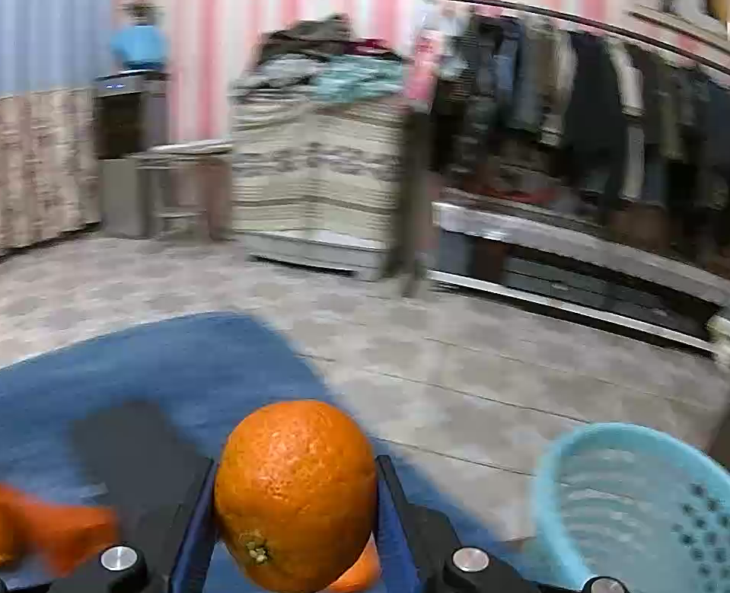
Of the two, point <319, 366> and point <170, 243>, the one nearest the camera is point <319, 366>.
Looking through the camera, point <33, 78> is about 195 cm away.
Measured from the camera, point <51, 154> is 222 cm away.
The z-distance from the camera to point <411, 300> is 197 cm.
